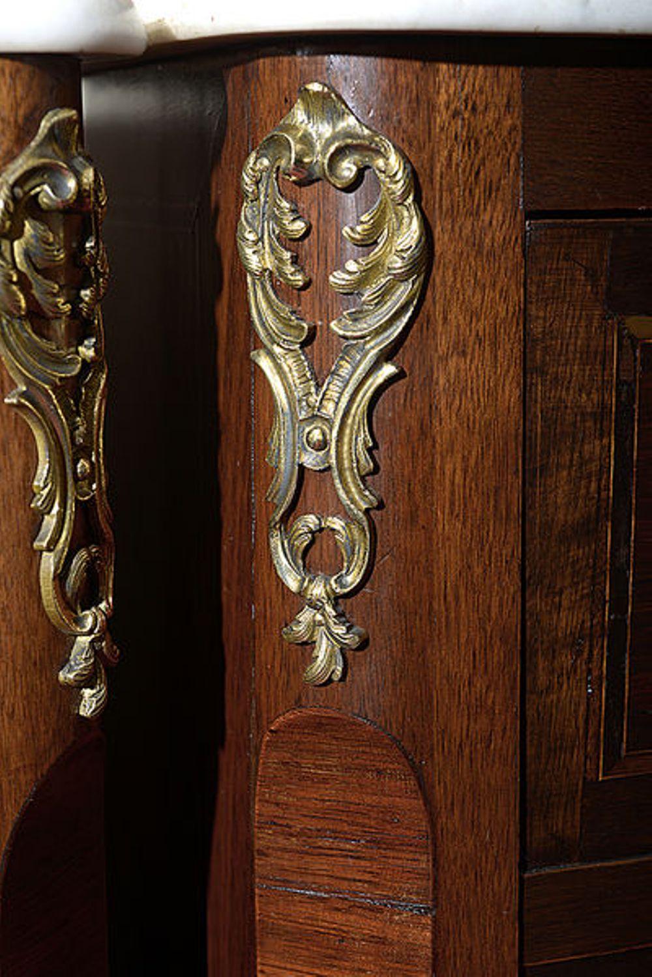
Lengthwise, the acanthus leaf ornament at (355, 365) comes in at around 16.0cm.
